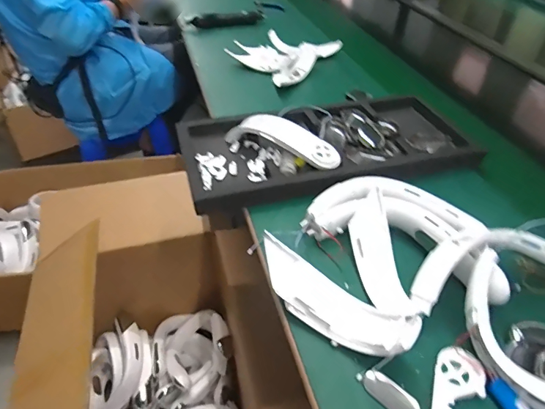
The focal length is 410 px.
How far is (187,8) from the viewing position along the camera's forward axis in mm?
1713

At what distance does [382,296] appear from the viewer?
0.455m

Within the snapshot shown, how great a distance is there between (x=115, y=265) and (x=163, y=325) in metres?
0.203

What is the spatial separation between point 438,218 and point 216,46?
0.810 meters

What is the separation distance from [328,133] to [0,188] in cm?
109.9

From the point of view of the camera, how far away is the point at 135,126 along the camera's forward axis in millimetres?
1289

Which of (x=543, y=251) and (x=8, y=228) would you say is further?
(x=8, y=228)

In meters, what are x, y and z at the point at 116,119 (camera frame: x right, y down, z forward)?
(-0.468, -0.256, 1.239)

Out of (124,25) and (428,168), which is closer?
(428,168)

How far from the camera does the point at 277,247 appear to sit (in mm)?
460

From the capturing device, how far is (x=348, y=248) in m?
0.500

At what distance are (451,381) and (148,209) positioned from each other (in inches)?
28.75

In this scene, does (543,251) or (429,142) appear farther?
(429,142)

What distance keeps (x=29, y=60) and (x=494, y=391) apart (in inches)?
52.52

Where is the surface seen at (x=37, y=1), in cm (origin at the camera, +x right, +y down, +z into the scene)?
(-60.0, -51.7, 105.7)

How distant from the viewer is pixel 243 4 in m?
1.404

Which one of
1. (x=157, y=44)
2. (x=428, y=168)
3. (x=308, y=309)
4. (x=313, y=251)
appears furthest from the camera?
(x=157, y=44)

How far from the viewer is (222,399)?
35.78 inches

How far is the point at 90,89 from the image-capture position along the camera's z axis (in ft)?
3.909

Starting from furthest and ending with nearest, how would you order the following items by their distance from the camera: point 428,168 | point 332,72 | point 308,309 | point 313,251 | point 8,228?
point 8,228, point 332,72, point 428,168, point 313,251, point 308,309

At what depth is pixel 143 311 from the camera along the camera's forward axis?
96.6cm

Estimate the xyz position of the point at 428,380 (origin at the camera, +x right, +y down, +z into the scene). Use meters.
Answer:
(0.150, 0.169, 0.397)

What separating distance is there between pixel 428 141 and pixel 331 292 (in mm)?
356
